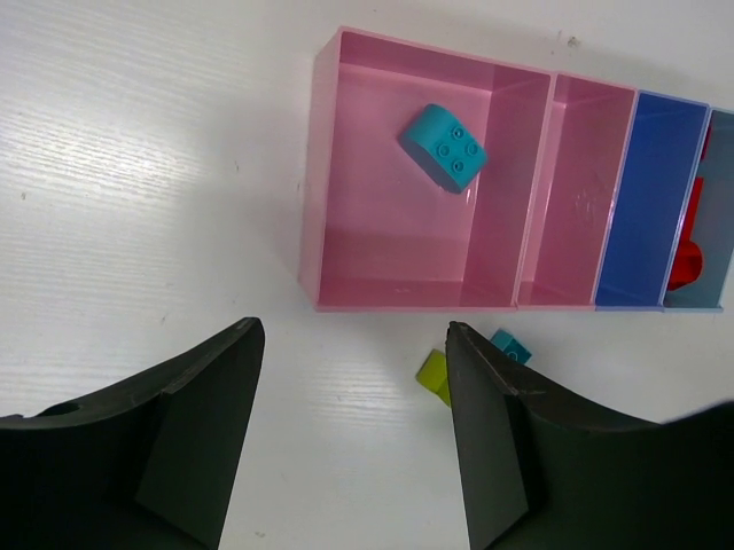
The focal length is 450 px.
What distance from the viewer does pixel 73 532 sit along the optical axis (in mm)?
60

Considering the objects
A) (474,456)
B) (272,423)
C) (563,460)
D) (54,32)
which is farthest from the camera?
(272,423)

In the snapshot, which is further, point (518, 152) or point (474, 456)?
point (518, 152)

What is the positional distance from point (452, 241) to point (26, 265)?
0.308 m

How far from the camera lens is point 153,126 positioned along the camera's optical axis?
29.5cm

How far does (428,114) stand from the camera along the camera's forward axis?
0.321 m

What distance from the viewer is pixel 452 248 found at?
0.381 m

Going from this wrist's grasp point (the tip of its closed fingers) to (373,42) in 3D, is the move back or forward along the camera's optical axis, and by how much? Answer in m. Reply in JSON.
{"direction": "forward", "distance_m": 0.118}

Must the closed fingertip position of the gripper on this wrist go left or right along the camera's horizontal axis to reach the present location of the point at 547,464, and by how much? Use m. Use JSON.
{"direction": "right", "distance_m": 0.032}

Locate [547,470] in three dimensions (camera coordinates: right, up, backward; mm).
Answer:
(26, -28, -65)

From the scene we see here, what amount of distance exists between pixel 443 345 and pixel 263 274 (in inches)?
6.76

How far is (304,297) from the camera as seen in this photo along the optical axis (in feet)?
1.160

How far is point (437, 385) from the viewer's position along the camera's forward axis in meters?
0.387

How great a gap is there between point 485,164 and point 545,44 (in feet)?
0.368

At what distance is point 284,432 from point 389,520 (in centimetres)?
14.9

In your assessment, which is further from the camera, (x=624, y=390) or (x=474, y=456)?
(x=624, y=390)

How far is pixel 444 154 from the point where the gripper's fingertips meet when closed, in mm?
207

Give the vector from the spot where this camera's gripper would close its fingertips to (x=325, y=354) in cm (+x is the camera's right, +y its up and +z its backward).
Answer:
(-2.8, -4.5, -22.1)

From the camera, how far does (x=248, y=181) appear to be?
321 millimetres

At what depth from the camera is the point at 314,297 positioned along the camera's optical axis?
283 millimetres

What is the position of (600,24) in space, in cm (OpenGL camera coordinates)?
(19.8, 21.6, -37.8)

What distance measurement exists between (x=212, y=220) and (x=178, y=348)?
9.9 cm

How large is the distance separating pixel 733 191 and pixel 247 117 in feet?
1.364

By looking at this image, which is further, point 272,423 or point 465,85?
point 272,423

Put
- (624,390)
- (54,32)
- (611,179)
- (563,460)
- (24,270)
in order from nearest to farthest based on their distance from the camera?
(563,460) → (54,32) → (24,270) → (611,179) → (624,390)

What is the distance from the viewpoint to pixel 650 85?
410mm

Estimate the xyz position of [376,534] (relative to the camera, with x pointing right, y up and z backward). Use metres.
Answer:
(0.009, -0.246, -0.431)
